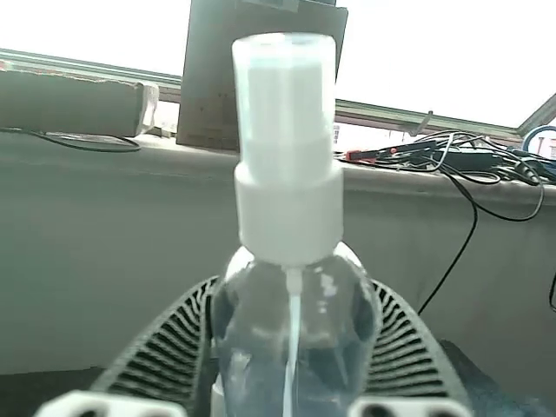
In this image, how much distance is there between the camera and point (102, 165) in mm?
408

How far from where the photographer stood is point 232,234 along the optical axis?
1.542 ft

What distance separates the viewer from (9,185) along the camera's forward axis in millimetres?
393

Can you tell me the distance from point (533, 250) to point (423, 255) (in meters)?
0.199

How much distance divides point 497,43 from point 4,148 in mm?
1011

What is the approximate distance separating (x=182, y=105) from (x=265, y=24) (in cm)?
13.2

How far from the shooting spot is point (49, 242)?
416mm

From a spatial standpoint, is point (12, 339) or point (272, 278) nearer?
point (272, 278)

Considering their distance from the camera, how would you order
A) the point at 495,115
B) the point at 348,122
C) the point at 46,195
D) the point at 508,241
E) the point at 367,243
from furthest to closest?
1. the point at 495,115
2. the point at 348,122
3. the point at 508,241
4. the point at 367,243
5. the point at 46,195

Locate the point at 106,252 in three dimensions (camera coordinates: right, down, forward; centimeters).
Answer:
(-20.1, 4.8, 43.5)

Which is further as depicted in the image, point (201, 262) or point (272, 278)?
point (201, 262)

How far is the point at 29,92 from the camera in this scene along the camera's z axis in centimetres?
35.5

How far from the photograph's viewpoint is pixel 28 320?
0.425 m

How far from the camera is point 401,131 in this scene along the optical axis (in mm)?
1038

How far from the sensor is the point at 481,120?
1121 mm

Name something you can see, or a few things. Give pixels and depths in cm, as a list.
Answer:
- capped bottle (291, 329): 9.7 cm

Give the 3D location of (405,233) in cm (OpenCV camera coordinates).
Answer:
(16.3, 3.4, 54.3)

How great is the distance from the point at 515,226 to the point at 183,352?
0.620 meters
